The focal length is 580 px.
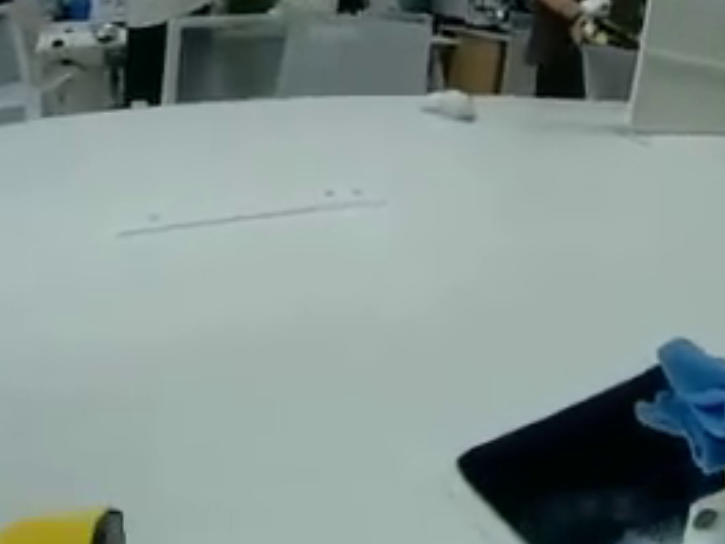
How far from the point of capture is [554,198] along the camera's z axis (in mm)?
743

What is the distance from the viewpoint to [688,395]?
1.050 ft

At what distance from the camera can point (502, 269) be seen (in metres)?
0.54

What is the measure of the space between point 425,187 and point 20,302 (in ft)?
1.66

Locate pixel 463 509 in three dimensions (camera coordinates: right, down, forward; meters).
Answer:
(0.049, 0.123, 0.278)

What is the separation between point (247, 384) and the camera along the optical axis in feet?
1.21

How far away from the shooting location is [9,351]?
0.38 m

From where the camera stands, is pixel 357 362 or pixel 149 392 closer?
pixel 149 392

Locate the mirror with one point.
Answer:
(605, 485)

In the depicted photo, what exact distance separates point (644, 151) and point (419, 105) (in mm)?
529

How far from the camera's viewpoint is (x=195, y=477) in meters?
0.29

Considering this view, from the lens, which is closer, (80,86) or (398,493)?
(398,493)

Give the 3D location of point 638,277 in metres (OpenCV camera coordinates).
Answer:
(0.277, 0.005, 0.537)

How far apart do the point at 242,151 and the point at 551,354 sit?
0.62m

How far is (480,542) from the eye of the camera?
0.26 meters

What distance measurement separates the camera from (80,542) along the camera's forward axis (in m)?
0.09

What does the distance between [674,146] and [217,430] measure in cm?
118.6
